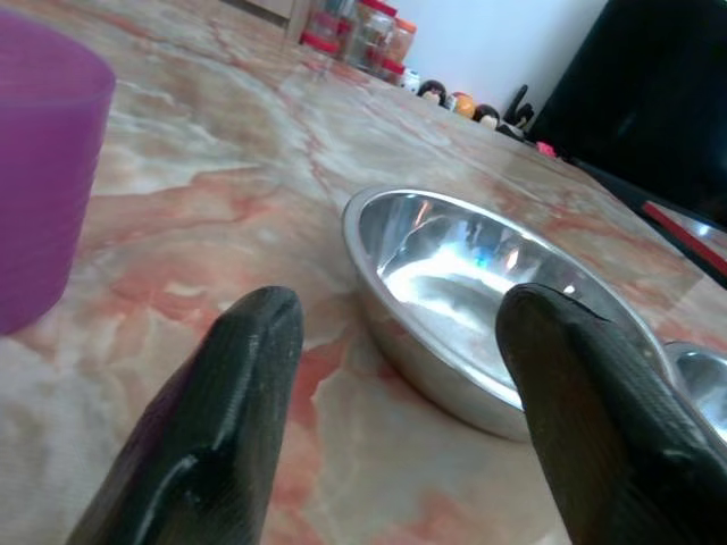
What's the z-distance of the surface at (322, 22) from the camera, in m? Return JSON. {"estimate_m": 1.286}
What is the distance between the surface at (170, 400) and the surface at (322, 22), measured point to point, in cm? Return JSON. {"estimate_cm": 142.4}
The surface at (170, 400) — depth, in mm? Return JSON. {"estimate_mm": 64}
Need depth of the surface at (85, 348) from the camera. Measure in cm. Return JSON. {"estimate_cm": 15.8}
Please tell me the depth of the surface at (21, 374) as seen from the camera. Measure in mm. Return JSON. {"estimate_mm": 142}
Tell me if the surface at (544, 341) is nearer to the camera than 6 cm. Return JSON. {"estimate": false}
